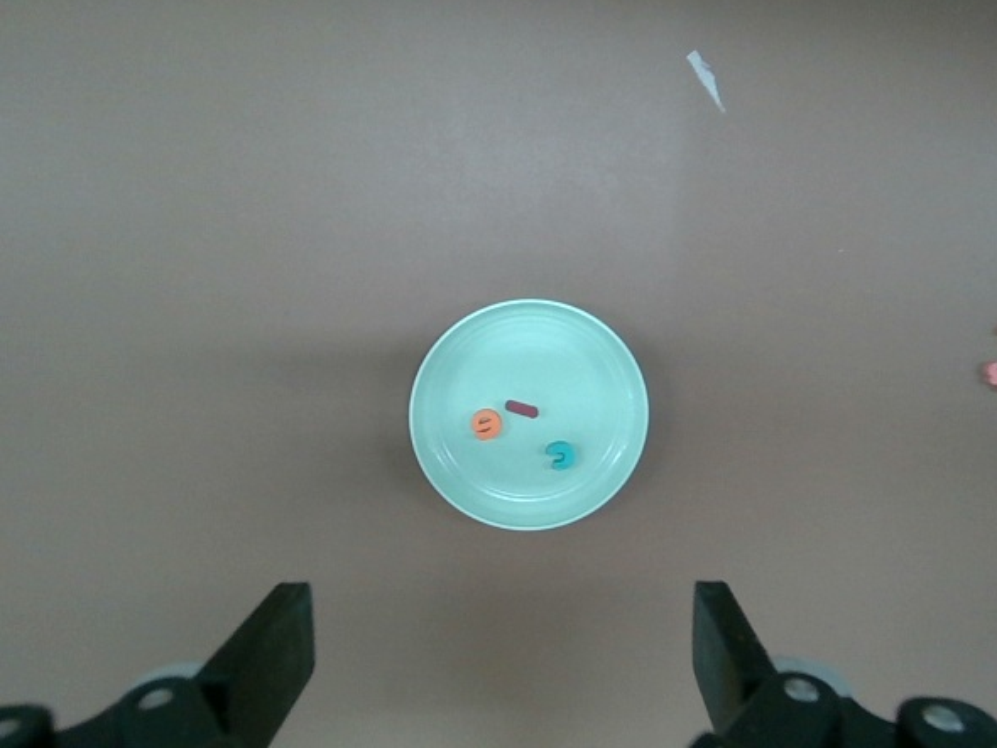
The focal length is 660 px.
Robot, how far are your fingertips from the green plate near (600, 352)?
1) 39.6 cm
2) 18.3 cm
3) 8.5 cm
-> 1) 39.6 cm
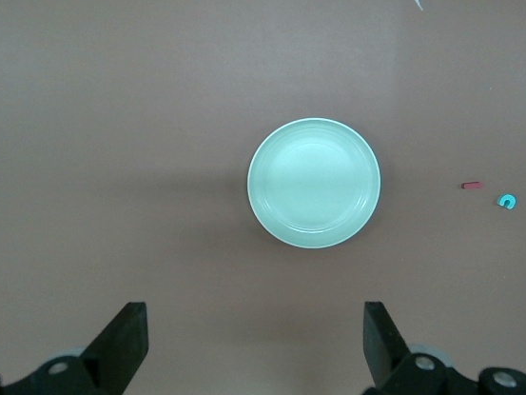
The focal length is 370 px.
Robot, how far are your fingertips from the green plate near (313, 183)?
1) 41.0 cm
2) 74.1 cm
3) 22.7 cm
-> 1) 41.0 cm
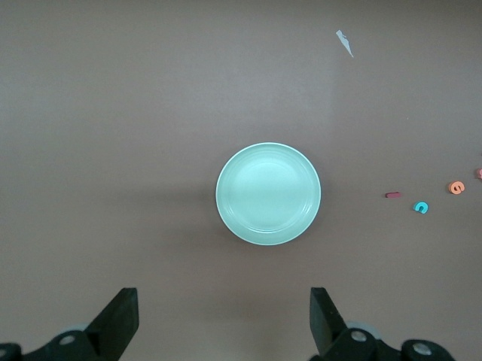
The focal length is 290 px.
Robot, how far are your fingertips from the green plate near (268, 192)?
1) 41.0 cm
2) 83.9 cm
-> 1) 41.0 cm
